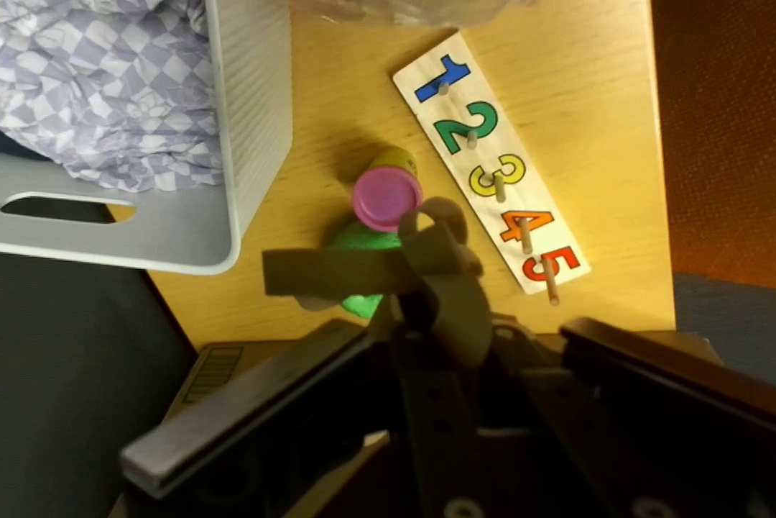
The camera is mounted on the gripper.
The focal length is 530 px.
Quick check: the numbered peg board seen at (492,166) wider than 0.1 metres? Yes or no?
no

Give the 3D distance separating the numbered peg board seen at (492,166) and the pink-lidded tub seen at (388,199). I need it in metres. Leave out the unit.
0.087

